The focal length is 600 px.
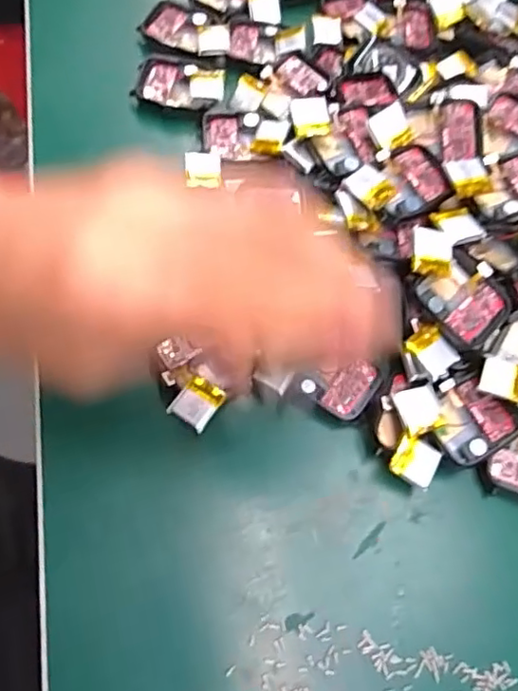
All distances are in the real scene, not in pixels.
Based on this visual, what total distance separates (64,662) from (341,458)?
14.3cm

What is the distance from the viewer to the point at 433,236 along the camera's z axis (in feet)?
0.882

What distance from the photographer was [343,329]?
185 millimetres

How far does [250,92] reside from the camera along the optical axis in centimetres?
34.4

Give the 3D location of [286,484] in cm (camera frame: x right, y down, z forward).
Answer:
(1.5, 6.5, 28.0)

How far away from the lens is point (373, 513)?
0.894 ft

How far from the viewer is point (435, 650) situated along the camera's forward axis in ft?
0.822

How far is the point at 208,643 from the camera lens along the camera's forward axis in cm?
24.9

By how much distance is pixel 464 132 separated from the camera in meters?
0.298

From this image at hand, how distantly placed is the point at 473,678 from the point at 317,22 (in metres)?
0.370

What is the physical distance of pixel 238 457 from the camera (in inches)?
11.26

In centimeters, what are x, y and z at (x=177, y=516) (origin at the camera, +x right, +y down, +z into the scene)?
(-3.4, 7.8, 27.6)

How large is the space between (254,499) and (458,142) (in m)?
0.206

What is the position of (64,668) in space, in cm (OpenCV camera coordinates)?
(-7.5, 12.8, 24.5)

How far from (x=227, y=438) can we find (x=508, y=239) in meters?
0.173

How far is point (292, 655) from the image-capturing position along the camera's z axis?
0.247 meters

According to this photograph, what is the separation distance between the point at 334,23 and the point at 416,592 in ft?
1.098
